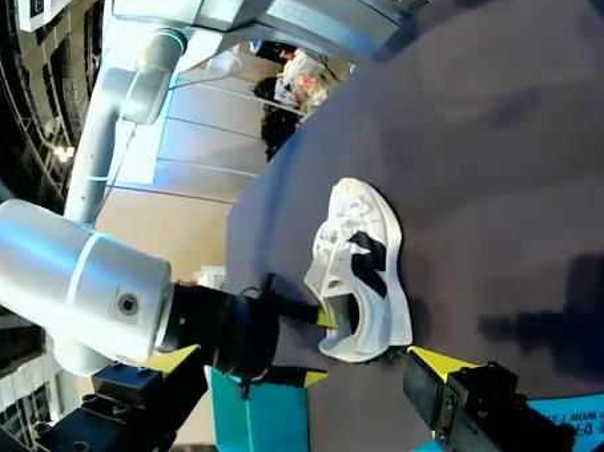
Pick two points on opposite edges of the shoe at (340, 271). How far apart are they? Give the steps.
True span ≈ 13.2 cm
Edges: (305, 275), (397, 265)
Span in pixels = √((397 - 305)² + (275 - 265)²) = 93 px
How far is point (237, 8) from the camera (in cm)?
46.9
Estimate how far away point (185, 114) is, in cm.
241.7
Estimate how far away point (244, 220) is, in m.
1.070
